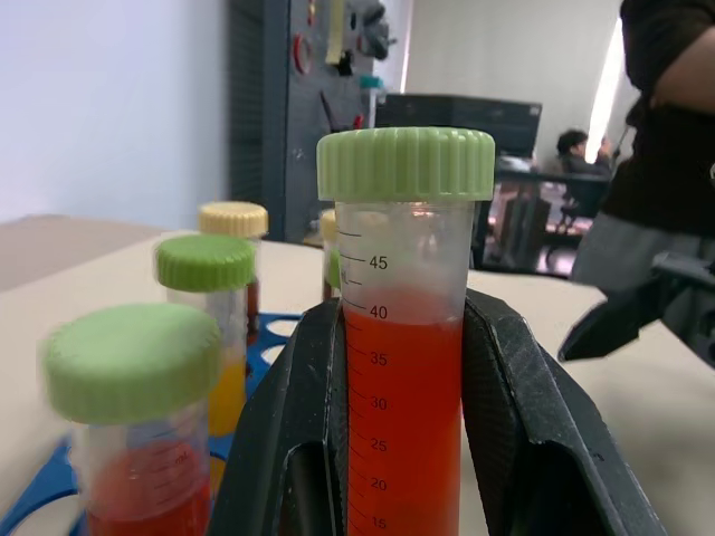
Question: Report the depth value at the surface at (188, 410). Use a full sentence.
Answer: As far as I can tell, the surface at (188, 410) is 4.1 inches from the camera.

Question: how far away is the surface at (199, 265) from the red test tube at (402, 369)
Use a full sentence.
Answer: Going straight from the red test tube at (402, 369) to the surface at (199, 265) covers 3.8 inches.

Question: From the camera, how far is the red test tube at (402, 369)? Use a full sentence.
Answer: In this image, the depth of the red test tube at (402, 369) is roughly 3.3 inches.

